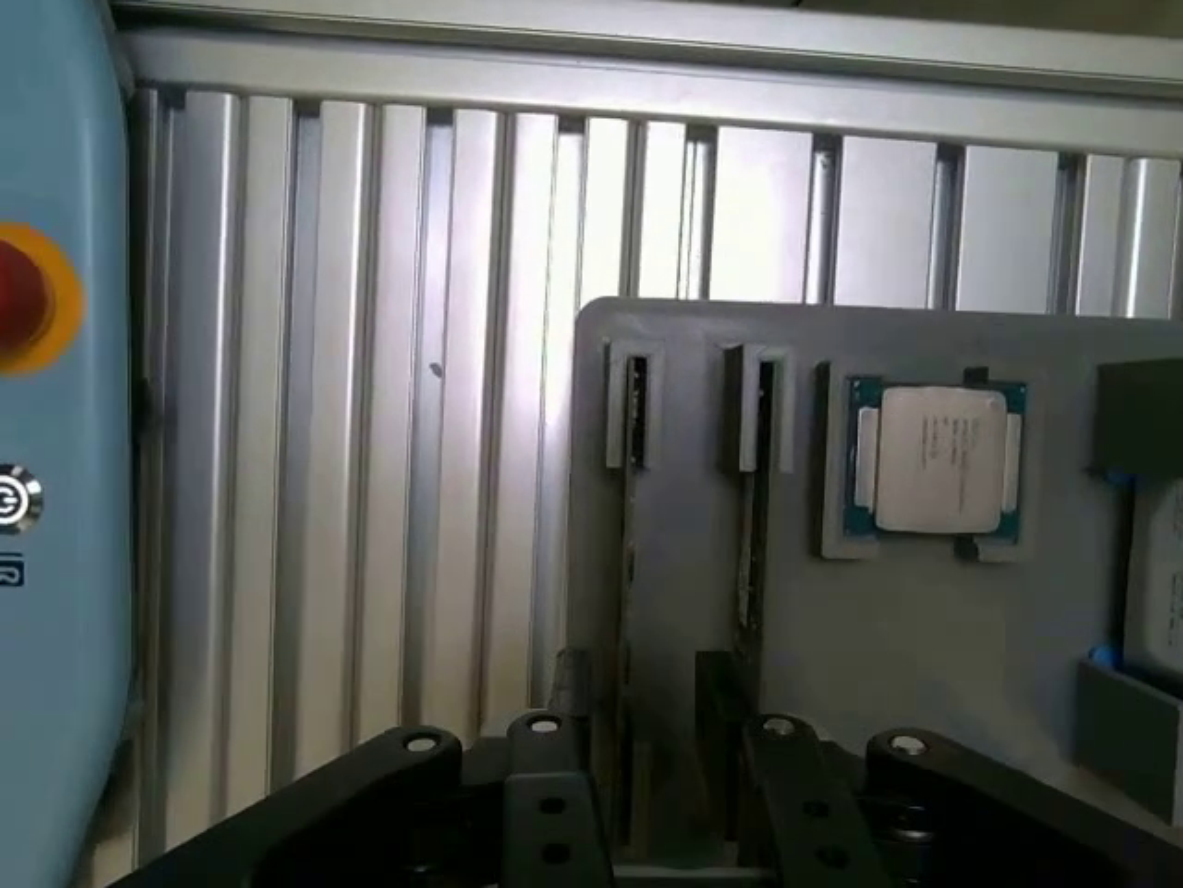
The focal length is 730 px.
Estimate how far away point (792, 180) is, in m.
0.226
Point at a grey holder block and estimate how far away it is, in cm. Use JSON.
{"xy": [1128, 722], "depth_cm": 20.8}
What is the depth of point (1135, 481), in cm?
22.4
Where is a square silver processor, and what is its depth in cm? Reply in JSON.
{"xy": [943, 433], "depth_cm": 21.0}
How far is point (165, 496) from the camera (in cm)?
22.2
